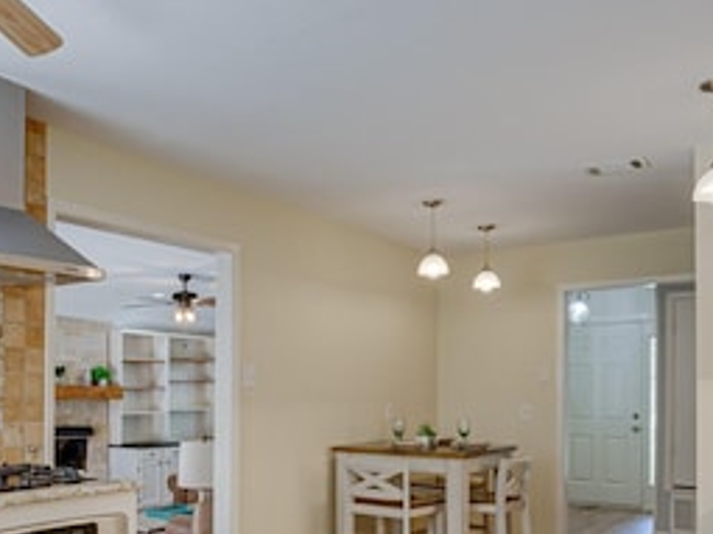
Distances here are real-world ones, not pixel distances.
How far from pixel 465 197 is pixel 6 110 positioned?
2.72 metres

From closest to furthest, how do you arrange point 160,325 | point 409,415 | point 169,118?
point 169,118 < point 409,415 < point 160,325

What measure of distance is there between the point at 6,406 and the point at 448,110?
7.21 ft

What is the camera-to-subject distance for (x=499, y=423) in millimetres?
6088

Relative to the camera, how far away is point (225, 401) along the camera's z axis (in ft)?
13.5

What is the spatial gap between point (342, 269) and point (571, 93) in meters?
2.33

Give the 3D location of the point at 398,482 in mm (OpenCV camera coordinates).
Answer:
(225, 1282, 4460)

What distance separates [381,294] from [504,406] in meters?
1.35

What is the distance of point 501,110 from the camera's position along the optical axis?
11.2 feet

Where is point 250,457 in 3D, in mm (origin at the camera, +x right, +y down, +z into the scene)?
(-615, 1088, 4193)

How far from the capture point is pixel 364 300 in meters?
5.50

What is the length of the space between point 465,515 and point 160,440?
517 cm

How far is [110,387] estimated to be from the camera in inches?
295

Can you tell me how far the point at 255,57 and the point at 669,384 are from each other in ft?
16.7

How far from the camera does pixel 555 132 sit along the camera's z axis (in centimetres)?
370

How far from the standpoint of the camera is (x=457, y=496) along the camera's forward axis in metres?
4.37

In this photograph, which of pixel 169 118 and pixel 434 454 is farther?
pixel 434 454

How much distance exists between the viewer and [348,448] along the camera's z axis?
15.6 ft

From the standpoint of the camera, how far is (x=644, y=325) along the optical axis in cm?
796

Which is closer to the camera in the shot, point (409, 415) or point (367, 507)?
point (367, 507)

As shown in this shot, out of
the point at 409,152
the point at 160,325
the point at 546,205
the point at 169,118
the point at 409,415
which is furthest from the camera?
the point at 160,325

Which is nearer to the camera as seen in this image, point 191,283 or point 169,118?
point 169,118

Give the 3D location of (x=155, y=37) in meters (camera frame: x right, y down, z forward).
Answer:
(-0.69, -0.75, 2.61)
